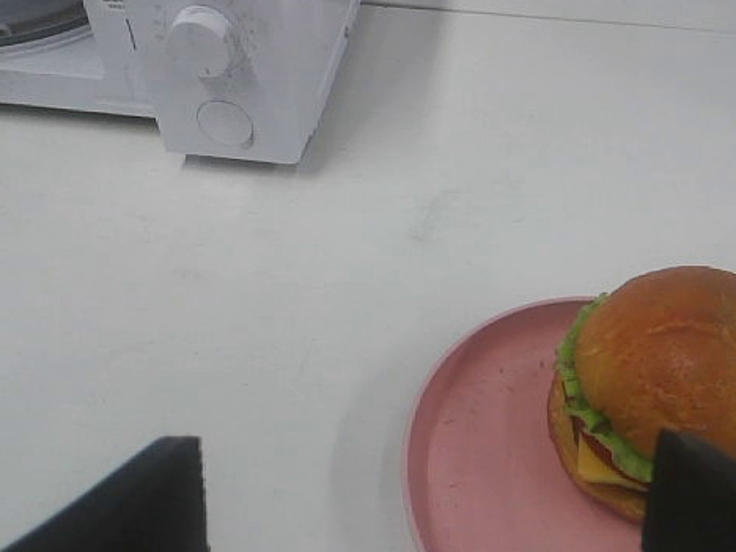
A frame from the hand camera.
<question>The gripper needs to line up with the round pink plate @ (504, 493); what side-to-side move does that take?
A: right 43 mm
B: left 43 mm</question>
<answer>A</answer>
<question>Robot, how far forward along the gripper's pointing direction is the burger from your fingertips?
A: 179 mm
B: 107 mm</question>
<answer>A</answer>
<question>how much do we shift the wrist sideways to center the fingers on the burger
A: left 112 mm
B: right 112 mm</question>
<answer>B</answer>
<question>wrist cam: the round pink plate above or below the jaws' center line, how far
A: up 158 mm
B: down 158 mm</question>
<answer>B</answer>
